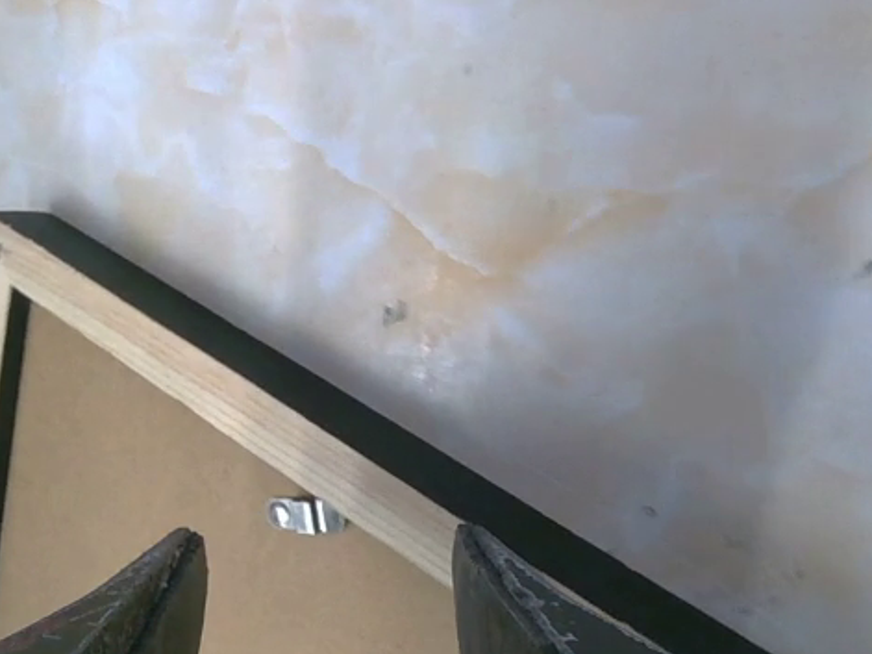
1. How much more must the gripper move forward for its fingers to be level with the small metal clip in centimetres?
2.8
